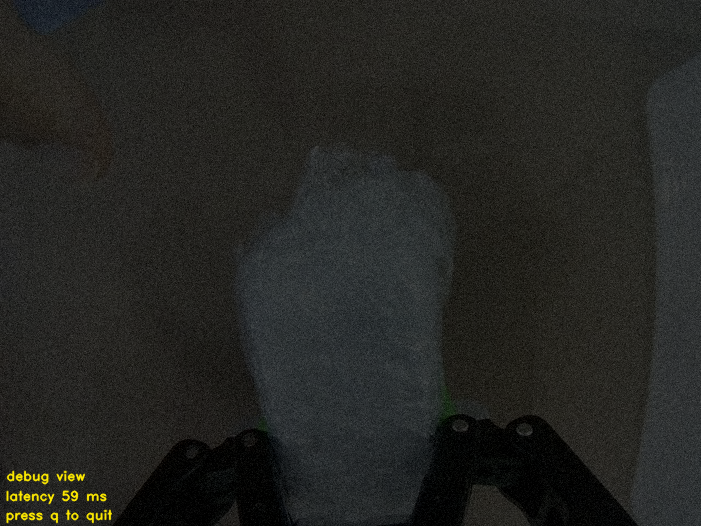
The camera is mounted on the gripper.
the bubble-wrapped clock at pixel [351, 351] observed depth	10.3 centimeters.
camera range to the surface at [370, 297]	10.1 centimeters.
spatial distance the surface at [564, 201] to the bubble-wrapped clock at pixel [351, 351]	13.4 centimeters.
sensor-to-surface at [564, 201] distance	17.1 centimeters.
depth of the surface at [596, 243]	17.5 centimeters.
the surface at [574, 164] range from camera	16.8 centimeters.
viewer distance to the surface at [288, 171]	16.8 centimeters.
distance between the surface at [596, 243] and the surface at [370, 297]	14.1 centimeters.
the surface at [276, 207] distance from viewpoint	17.1 centimeters.
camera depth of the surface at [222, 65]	15.8 centimeters.
